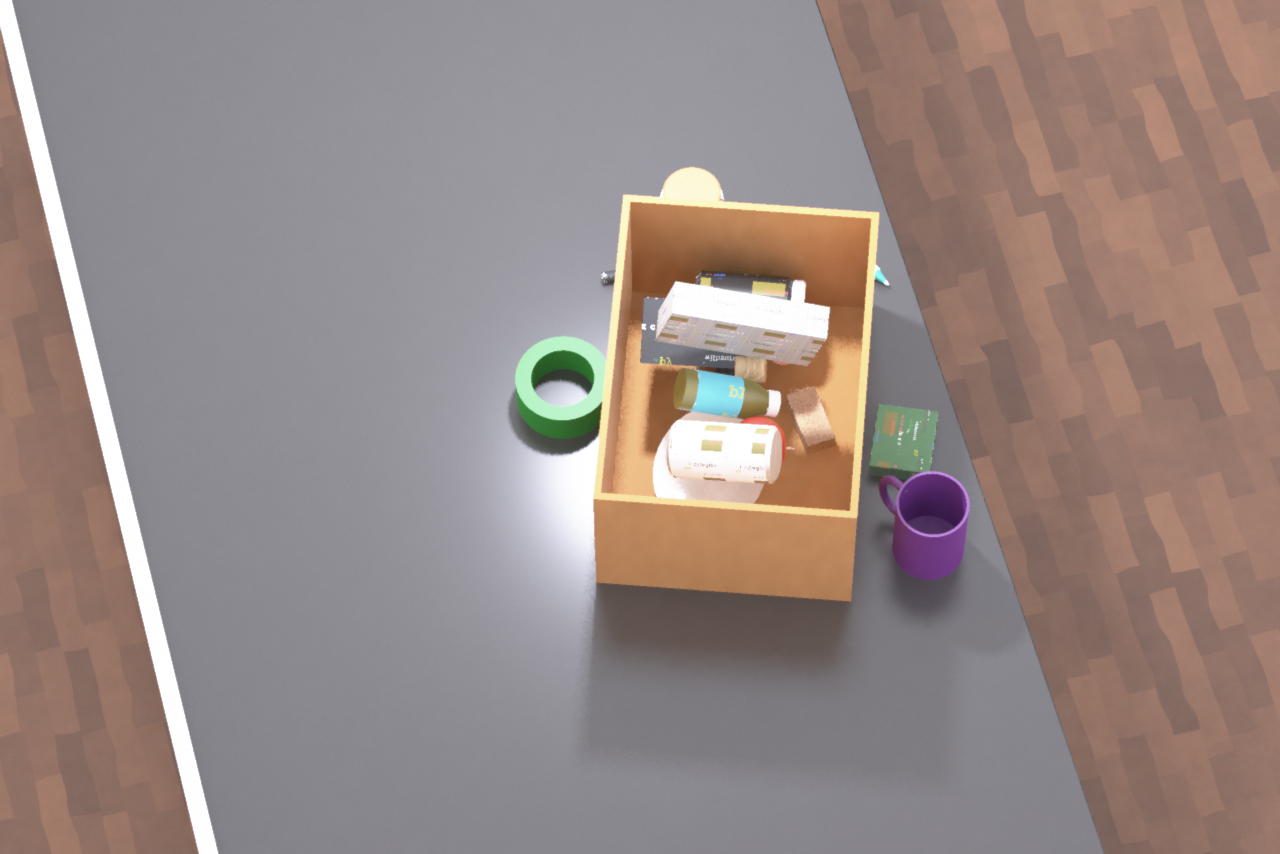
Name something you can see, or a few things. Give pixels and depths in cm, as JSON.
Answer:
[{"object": "bottle", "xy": [723, 395], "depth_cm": 531.4}, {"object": "can", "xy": [724, 452], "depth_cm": 524.2}]

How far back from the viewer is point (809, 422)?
547.6cm

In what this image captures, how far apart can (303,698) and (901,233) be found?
1.421m

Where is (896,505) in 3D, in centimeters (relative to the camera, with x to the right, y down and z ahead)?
(29.7, 9.1, 532.5)

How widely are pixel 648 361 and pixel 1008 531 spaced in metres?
0.946

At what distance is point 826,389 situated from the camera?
217.42 inches

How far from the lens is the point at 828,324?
18.252 ft

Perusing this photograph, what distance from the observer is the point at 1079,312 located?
20.794 ft

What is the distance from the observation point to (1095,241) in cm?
639.0

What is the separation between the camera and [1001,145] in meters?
6.462

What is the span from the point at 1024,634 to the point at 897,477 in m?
0.249

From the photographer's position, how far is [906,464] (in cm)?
545.0

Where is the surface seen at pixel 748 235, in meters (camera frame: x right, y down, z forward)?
(0.128, -0.226, 5.441)

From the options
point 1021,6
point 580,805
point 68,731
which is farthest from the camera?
point 1021,6

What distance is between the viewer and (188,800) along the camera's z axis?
5171 mm

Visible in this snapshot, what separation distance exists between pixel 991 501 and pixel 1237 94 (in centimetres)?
73.9

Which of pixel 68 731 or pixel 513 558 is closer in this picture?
pixel 513 558

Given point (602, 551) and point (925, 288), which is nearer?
point (602, 551)
